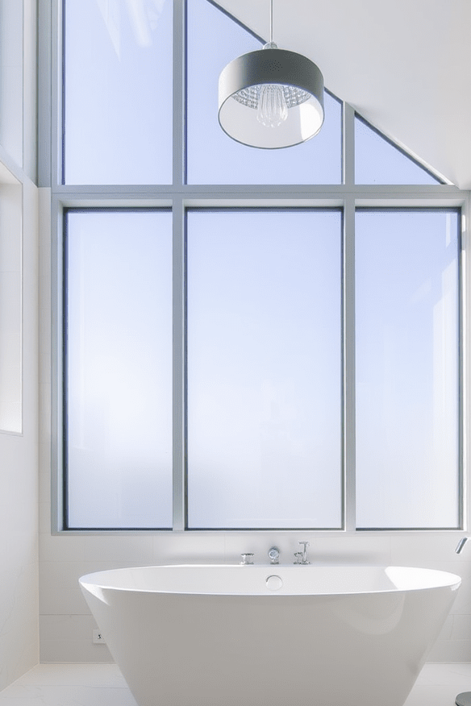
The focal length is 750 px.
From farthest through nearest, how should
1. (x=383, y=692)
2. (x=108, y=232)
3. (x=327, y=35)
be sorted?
(x=108, y=232), (x=327, y=35), (x=383, y=692)

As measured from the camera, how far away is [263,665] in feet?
8.45

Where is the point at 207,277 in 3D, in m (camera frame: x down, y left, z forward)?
(-0.40, 0.15, 4.17)

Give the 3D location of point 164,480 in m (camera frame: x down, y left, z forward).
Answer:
(0.69, 0.38, 4.01)

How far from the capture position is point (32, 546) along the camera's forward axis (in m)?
3.80

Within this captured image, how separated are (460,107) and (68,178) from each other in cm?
207

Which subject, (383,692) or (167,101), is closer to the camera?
(383,692)

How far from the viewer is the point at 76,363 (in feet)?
13.5

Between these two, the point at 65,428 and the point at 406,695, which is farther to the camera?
the point at 65,428

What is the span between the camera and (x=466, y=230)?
4123mm

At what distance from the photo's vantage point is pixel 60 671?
3621mm

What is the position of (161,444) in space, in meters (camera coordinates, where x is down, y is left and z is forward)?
(0.49, 0.39, 4.04)

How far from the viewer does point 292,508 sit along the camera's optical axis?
13.1ft

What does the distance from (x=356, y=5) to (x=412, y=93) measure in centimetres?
53

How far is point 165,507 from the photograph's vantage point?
399cm

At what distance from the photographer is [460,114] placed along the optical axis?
3463mm

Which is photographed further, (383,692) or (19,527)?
(19,527)

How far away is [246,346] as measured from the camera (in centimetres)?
411

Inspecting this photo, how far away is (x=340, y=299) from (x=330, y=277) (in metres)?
0.13

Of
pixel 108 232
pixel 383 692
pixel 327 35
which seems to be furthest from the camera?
pixel 108 232

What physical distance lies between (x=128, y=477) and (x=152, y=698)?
1.46m

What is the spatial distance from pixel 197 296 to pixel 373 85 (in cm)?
137

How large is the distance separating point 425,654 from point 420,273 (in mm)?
2140
